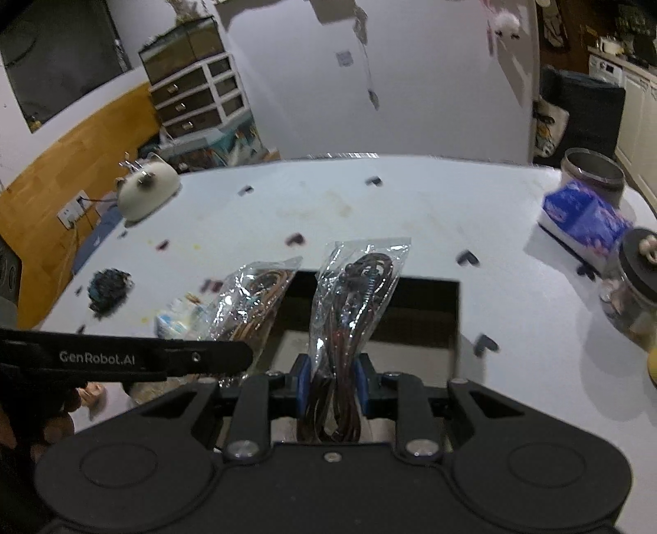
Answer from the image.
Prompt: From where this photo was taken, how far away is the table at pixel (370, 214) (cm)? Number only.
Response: 44.3

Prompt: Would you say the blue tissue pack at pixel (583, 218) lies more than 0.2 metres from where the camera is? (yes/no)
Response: yes

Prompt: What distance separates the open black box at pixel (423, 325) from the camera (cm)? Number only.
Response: 28.0

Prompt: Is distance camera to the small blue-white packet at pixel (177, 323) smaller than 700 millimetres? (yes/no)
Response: yes

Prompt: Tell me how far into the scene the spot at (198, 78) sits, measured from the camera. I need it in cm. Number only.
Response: 89.1

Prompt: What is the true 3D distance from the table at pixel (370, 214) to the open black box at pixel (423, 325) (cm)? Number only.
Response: 22.0

